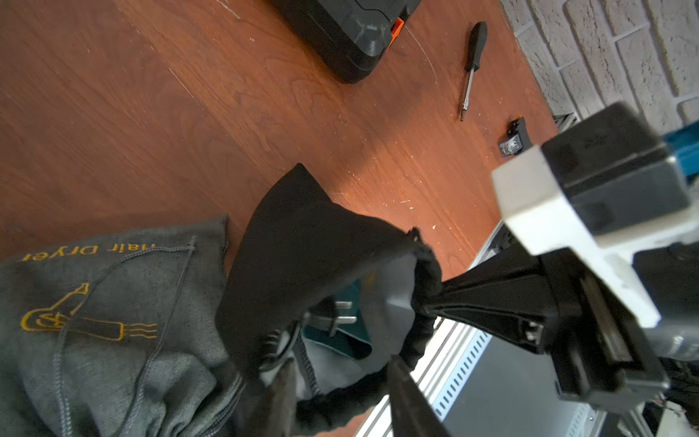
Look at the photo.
| fingertip offset to the drawstring | left: 16.0 centimeters, then down: 4.8 centimeters, then forward: 2.3 centimeters |
